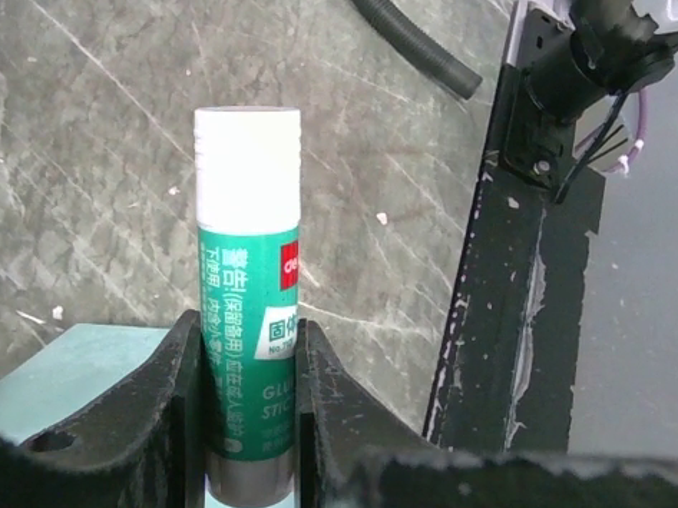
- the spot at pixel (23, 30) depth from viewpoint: 16 in.
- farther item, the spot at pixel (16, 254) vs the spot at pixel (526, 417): The spot at pixel (526, 417).
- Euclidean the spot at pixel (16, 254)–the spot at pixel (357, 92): 12 in.
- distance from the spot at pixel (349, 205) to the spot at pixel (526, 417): 8 in.
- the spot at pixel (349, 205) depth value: 19 in.
